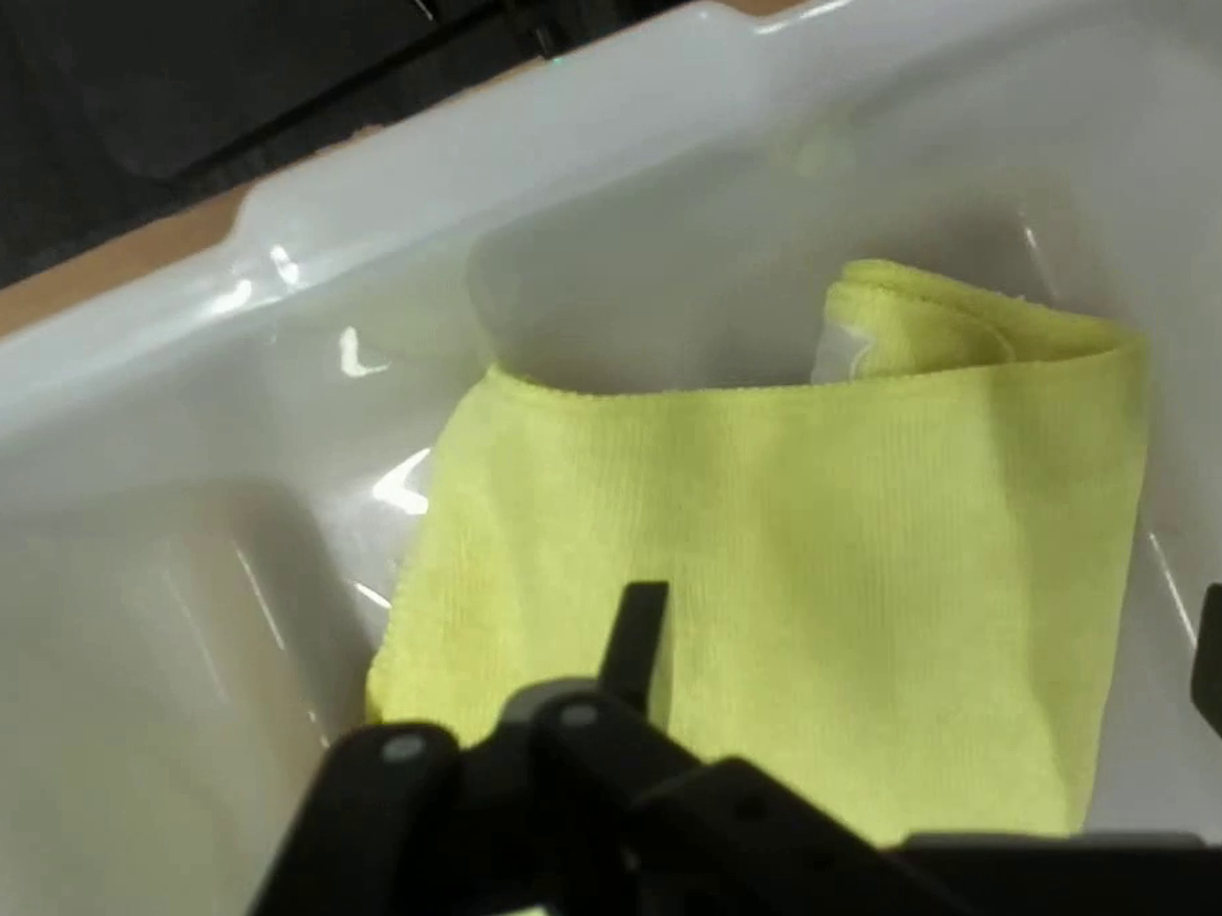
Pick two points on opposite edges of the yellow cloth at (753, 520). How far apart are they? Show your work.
True size ≈ 15.2 cm
Opposite edges: (439, 443), (1119, 610)
Size in pixels = √((1119 − 439)² + (610 − 443)²) = 700 px
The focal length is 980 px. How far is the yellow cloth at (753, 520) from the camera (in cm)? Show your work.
Distance = focal length × true size / size in pixels = 980 × 15.2 / 700 = 21.3 cm
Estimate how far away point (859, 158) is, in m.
0.192
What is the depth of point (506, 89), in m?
0.141
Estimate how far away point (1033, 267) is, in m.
0.241
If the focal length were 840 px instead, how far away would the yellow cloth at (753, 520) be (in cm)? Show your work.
Distance = focal length × true size / size in pixels = 840 × 15.2 / 700 = 18.2 cm
